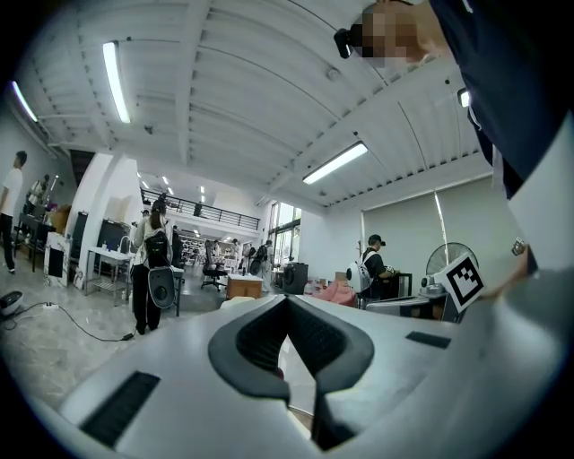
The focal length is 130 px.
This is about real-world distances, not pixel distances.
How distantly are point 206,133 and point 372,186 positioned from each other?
139.72 inches

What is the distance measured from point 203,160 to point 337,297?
3901mm

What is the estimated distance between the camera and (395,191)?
2.486m

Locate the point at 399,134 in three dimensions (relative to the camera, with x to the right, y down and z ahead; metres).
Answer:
(1.657, -1.379, 1.395)

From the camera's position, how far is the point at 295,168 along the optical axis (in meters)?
2.355

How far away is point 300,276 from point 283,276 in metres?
0.560

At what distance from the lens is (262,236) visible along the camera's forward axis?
5069 millimetres

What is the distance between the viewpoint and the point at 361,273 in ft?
5.522

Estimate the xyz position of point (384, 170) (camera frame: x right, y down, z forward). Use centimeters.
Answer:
(193.8, -115.1, 222.1)

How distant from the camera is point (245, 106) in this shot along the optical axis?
4.445 ft

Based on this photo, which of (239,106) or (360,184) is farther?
(360,184)

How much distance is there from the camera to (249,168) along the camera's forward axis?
104.38 inches

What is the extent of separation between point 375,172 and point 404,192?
839mm

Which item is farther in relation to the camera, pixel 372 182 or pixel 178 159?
pixel 372 182

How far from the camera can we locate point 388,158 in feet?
6.208

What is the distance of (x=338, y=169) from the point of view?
2.460 m

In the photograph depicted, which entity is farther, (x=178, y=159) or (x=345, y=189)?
(x=345, y=189)

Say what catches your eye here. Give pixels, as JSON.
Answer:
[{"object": "container", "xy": [298, 413]}]
